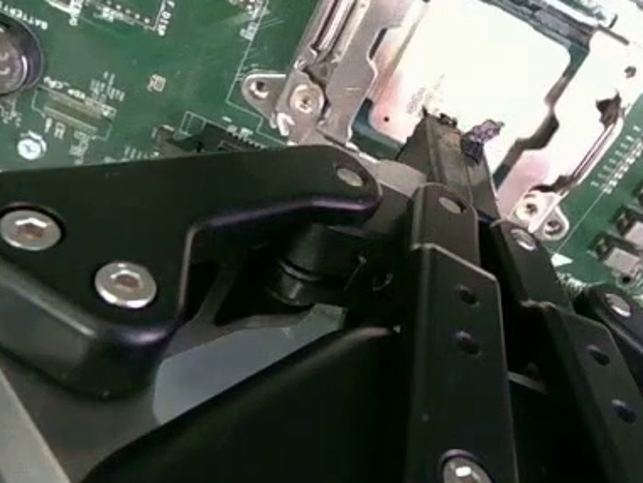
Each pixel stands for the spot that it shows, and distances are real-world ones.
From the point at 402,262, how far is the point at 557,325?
25mm

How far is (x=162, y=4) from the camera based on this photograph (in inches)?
6.73

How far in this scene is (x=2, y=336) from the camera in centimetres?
7.4

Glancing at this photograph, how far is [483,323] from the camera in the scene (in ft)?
0.285

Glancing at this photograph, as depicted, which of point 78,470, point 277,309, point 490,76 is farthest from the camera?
point 490,76

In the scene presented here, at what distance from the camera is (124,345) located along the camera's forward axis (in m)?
0.070

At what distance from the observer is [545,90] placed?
163 mm

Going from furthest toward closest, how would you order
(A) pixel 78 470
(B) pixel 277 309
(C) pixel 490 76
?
(C) pixel 490 76 > (B) pixel 277 309 > (A) pixel 78 470

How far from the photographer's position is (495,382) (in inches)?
3.05

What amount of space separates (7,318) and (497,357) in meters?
0.055

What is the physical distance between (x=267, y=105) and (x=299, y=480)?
131 mm

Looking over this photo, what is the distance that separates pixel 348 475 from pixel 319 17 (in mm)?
122

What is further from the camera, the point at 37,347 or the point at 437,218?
the point at 437,218

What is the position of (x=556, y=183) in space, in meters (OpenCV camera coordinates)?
(0.065, -0.016, 0.180)

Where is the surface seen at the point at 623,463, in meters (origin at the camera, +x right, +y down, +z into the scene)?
(0.034, 0.025, 0.072)

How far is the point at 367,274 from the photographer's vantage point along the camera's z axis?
11.1 cm

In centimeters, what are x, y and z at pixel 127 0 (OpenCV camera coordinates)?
(-4.9, -6.1, 17.2)

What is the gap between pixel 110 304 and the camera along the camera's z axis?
0.071 metres

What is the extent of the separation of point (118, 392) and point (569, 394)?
54 mm

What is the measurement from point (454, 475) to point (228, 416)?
0.077 ft

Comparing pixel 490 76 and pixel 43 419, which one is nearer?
pixel 43 419

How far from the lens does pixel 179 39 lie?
0.576 ft
